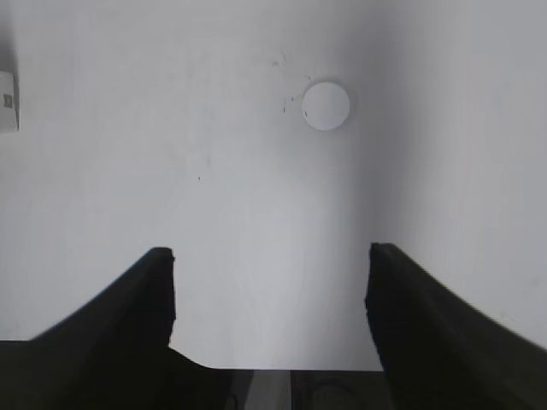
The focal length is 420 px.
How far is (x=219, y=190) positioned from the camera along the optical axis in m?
0.356

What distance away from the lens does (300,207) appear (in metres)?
0.350

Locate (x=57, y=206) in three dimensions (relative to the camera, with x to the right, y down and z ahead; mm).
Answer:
(-192, 15, 373)

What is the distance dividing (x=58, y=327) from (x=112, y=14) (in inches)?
13.13

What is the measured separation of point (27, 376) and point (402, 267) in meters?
0.078

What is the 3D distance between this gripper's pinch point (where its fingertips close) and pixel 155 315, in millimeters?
34

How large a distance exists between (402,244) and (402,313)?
26.1 centimetres

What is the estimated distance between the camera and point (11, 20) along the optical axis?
1.182ft

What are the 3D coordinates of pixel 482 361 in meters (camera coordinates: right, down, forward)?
(0.033, 0.027, 0.066)

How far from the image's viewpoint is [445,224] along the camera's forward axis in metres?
0.338

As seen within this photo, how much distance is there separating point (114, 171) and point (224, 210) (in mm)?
102

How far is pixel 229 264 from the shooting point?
0.362 metres

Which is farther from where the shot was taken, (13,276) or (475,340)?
(13,276)

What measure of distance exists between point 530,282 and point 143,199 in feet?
1.064

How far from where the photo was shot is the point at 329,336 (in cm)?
35.9

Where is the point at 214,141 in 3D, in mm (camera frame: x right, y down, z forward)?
(-51, -40, 352)

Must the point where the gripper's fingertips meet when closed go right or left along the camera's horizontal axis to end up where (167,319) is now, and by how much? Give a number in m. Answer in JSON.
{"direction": "left", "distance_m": 0.028}

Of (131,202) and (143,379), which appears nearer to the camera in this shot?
(143,379)

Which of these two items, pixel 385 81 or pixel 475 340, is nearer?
pixel 475 340

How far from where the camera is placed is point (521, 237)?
1.091 ft

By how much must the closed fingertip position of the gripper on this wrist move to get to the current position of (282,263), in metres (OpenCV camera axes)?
(0.007, 0.038, 0.235)

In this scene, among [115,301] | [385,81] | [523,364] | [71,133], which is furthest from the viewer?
[71,133]

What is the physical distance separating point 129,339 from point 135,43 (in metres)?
0.315

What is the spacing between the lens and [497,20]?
0.318 metres

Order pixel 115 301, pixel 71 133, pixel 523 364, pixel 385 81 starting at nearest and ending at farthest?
pixel 523 364 → pixel 115 301 → pixel 385 81 → pixel 71 133

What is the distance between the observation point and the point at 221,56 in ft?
1.128

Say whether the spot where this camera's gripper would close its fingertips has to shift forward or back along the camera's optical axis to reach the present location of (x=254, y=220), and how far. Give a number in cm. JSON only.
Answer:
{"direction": "forward", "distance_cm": 23.4}
